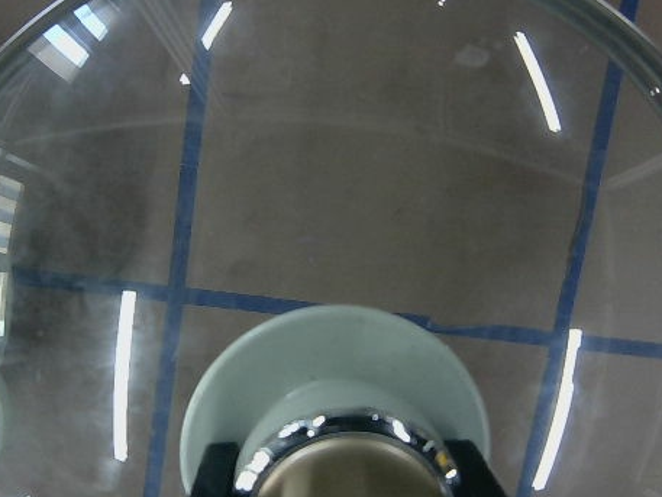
The real-world distance between pixel (x=6, y=478) and pixel (x=438, y=220) is approximately 25.5 cm.
The real-world distance between pixel (x=428, y=206) and pixel (x=244, y=468) is approximately 26.5 cm.
The real-world distance between pixel (x=307, y=355) and pixel (x=283, y=322) is approximately 0.9 cm.
In this photo, of pixel (x=6, y=478) and pixel (x=244, y=468), the one closer to the camera is pixel (x=244, y=468).
Pixel (x=361, y=161) is at a depth of 35.2 cm.
Measured from the camera, pixel (x=283, y=322) is 14.9 cm away.
Weighing pixel (x=307, y=355) against pixel (x=428, y=206) for camera distance, the nearer is pixel (x=307, y=355).
